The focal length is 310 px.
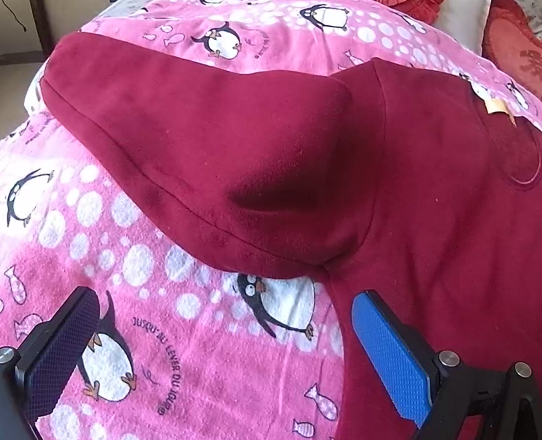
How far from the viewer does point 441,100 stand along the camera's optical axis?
232mm

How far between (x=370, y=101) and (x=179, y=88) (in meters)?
0.15

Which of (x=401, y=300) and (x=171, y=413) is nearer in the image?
(x=171, y=413)

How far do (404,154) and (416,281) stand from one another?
9.0cm

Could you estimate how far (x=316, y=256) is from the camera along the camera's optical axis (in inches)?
6.71

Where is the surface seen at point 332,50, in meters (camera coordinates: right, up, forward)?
(0.061, 0.153, 0.251)

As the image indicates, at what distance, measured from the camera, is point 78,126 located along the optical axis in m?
0.20

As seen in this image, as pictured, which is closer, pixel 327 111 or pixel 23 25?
pixel 327 111

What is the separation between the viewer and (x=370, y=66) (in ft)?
0.72

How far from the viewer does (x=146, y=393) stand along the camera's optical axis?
0.448 feet

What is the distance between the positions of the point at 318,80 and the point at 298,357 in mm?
167

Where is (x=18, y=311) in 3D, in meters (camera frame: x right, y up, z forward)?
(-0.144, -0.056, 0.130)

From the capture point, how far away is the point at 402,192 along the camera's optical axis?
0.671 ft

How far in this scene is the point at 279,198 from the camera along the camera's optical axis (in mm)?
164

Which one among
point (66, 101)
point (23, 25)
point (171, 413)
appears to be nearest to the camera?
point (171, 413)

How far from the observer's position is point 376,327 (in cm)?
9.9

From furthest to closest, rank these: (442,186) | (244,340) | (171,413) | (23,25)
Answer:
1. (23,25)
2. (442,186)
3. (244,340)
4. (171,413)

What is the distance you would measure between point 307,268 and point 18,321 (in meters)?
0.17

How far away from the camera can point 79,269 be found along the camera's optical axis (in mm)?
155

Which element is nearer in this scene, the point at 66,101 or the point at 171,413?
the point at 171,413

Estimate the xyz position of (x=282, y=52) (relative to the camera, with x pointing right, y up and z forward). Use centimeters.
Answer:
(1.5, 14.7, 24.6)

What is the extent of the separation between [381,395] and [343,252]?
8.9 centimetres

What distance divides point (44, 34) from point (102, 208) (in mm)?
1685
